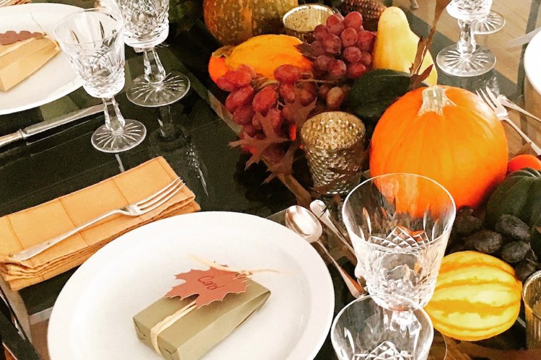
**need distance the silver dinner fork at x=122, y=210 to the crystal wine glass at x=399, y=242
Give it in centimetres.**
Approx. 29.1 cm

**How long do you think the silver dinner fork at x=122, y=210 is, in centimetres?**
Approx. 18.4 cm

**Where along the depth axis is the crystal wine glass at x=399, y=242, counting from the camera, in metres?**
Approx. 1.007 m

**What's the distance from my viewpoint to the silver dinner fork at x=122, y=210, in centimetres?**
Approx. 113.2 cm

